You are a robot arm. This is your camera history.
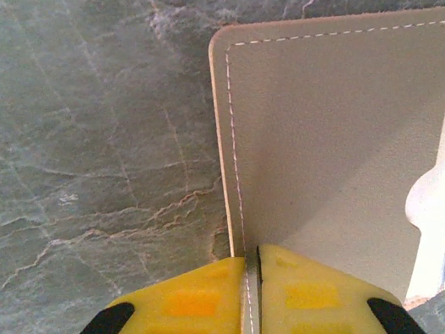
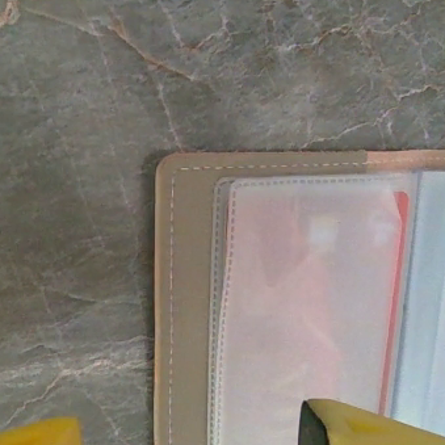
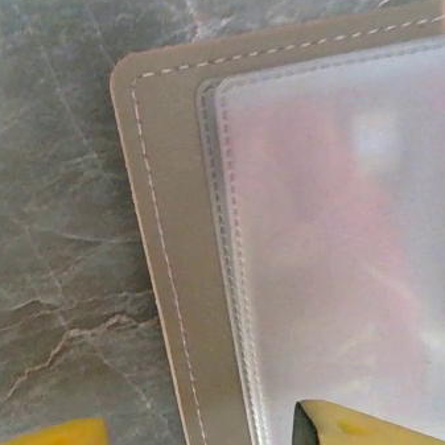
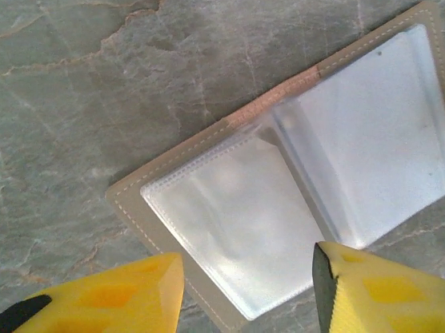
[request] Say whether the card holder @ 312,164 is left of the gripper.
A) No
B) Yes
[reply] A)
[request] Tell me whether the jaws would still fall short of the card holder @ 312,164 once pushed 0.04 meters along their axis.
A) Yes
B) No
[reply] A)
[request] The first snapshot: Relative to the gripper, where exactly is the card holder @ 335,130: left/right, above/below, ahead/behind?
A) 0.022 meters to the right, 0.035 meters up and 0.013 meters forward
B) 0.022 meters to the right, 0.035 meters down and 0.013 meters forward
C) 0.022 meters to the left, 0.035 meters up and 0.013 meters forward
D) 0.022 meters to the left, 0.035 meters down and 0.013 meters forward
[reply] A)
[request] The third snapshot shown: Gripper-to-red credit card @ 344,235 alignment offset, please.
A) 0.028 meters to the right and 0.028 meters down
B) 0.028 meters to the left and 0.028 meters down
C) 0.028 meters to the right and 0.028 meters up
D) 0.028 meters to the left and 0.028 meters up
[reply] C)
